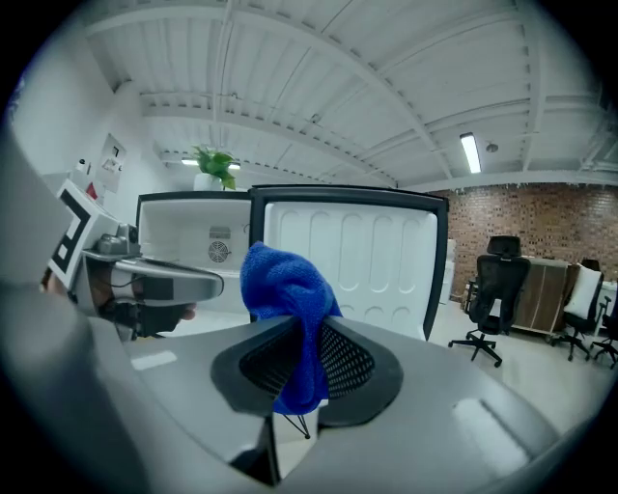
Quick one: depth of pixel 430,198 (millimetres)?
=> It's 224 mm away.
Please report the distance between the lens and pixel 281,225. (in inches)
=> The depth is 11.3 in.
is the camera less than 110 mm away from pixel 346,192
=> no
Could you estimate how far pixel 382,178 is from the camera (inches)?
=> I'd say 130.0 in.
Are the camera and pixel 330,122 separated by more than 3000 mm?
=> no
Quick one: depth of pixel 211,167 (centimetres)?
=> It's 39.3 cm away.
